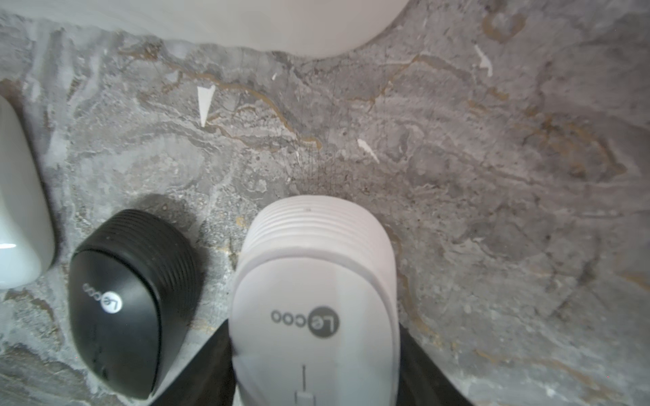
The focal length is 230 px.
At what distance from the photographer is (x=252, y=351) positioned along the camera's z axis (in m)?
0.075

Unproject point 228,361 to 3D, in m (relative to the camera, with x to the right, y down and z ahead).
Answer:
(-0.029, 0.053, 0.080)

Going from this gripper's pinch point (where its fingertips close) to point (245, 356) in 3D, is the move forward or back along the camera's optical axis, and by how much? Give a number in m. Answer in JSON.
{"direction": "back", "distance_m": 0.019}

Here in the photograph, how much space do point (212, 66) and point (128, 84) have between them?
0.161 feet

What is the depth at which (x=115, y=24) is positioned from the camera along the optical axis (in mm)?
117

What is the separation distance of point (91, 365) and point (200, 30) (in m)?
0.160

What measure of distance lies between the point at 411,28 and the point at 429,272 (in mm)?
98

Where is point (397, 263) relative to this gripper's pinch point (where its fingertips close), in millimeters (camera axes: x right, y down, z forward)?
(39, -23, 9)

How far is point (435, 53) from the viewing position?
0.093 metres

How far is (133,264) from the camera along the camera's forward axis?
98 mm

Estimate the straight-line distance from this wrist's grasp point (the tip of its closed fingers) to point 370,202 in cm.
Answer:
5.6

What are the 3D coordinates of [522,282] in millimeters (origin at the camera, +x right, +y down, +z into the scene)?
(90, 33, 96)

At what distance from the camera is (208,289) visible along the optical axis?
0.123 m

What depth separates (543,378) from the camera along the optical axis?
99mm

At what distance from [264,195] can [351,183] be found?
0.139 feet

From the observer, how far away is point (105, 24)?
118 millimetres

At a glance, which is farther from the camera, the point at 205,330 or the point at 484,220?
the point at 205,330

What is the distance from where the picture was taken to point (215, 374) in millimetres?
69

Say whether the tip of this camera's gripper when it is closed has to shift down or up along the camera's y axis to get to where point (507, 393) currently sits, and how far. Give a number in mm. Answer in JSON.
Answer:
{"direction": "down", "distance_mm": 30}

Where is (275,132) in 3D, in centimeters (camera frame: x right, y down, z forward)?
(-1.7, -3.0, 10.8)

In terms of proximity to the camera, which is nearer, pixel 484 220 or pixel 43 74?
pixel 484 220

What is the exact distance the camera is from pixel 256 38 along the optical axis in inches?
4.13

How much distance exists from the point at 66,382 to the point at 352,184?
21.8cm

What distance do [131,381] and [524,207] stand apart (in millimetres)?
193
